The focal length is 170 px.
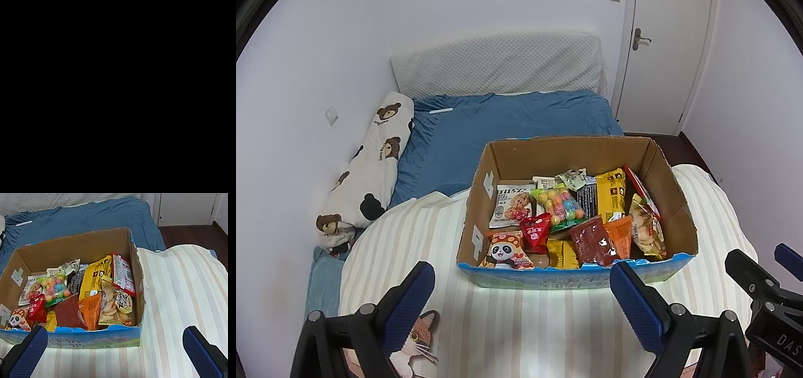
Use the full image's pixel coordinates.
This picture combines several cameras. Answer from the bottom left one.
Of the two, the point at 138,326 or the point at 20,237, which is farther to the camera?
the point at 20,237

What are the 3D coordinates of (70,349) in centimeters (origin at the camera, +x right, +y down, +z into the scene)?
(-9.8, 14.5, 34.7)

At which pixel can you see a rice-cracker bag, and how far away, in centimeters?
[117,305], 34.1 centimeters

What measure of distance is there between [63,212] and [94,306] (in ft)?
4.239

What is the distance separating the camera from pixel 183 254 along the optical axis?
0.470 meters

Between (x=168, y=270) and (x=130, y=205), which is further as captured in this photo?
(x=130, y=205)

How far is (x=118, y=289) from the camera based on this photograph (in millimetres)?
368

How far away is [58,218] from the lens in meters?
1.304

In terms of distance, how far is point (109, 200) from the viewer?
1.355 m

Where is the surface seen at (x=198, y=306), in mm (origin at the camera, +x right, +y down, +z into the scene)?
(204, 52, 362)

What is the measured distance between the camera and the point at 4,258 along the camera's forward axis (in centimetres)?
109.3

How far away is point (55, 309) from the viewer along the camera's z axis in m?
0.379

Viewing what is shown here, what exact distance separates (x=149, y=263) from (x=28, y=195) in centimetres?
152.4

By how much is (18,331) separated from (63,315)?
116mm

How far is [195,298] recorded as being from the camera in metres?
0.375

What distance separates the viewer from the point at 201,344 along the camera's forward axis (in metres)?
0.081

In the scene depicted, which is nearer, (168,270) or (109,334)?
(109,334)

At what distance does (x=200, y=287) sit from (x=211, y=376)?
0.371 meters
